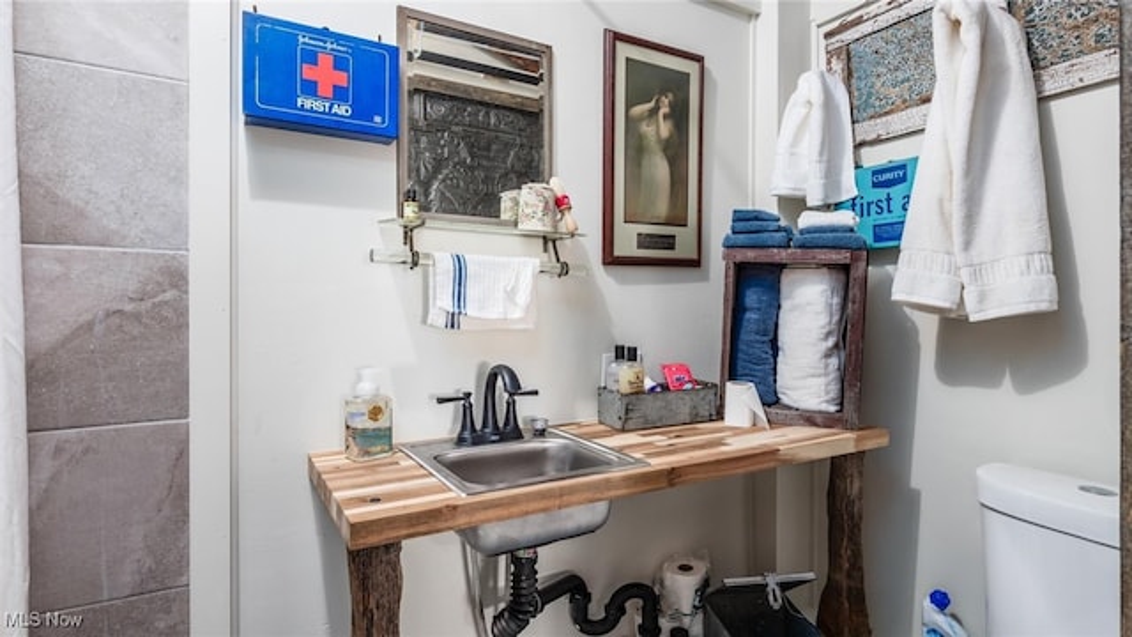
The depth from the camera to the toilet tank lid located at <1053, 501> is 45.9 in.
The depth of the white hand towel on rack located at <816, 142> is 62.2 in.
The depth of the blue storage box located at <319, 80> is 47.5 in.
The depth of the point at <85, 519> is 43.4 in.
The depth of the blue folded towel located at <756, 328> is 60.4 in.
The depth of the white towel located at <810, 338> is 57.1 in.
